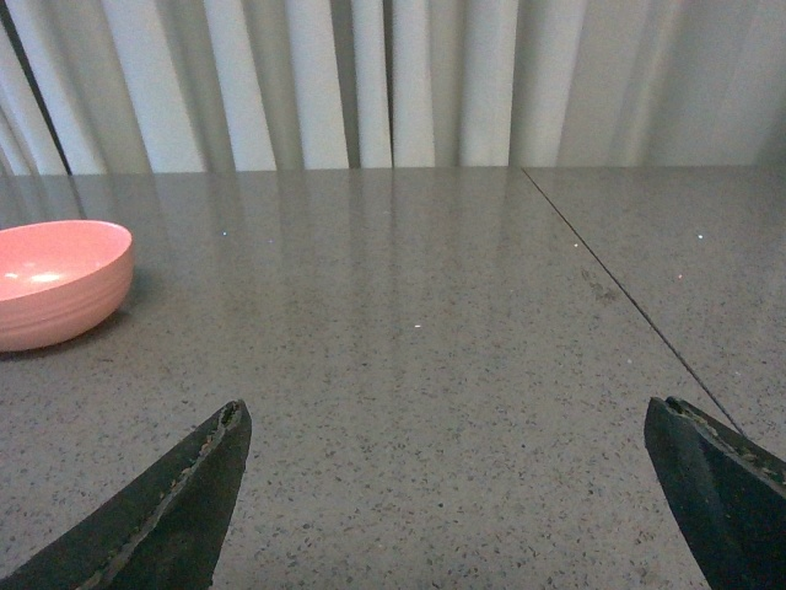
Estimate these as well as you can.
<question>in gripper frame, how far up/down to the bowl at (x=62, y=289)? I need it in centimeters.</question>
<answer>Move the gripper 6.9 centimeters down.</answer>
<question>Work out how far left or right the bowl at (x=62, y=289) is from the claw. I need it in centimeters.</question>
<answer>It comes to 20.6 centimeters to the left.</answer>
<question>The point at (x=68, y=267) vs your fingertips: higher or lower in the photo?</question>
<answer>The point at (x=68, y=267) is higher in the photo.</answer>
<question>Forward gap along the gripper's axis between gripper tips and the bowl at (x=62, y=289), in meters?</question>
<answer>Still 0.176 meters.</answer>
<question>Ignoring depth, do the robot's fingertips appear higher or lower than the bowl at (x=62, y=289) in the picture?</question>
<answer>The robot's fingertips are lower in the picture.</answer>
